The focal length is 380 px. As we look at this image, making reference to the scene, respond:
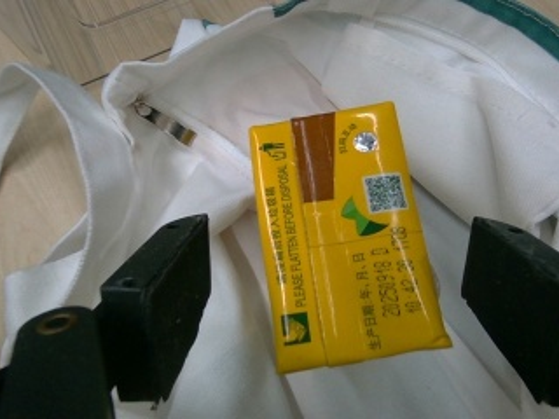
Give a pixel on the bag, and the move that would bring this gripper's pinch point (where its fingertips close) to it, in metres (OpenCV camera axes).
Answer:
(472, 112), offset (0.080, -0.054, 0.069)

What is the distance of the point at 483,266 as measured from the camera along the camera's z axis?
0.088 metres

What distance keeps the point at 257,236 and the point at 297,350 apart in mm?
119

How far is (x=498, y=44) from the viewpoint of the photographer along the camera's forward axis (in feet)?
0.576

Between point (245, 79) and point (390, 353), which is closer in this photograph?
point (390, 353)

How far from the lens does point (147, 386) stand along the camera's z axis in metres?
0.070

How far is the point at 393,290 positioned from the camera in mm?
86

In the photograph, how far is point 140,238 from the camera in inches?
6.89

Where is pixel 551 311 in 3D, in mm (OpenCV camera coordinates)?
(49, 18, 65)

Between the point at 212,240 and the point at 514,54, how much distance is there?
16.9 cm

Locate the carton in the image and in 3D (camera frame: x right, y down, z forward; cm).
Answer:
(341, 236), at (1.5, 0.7, 9.1)

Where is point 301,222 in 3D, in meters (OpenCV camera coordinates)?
(0.005, 0.003, 0.093)

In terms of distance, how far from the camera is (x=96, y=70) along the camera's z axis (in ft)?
0.805

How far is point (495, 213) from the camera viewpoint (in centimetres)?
17.3

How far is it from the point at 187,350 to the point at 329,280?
35mm

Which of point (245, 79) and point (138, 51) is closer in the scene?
point (245, 79)

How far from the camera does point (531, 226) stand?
0.474ft

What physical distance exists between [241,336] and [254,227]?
2.28 inches

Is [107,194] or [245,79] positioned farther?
[245,79]
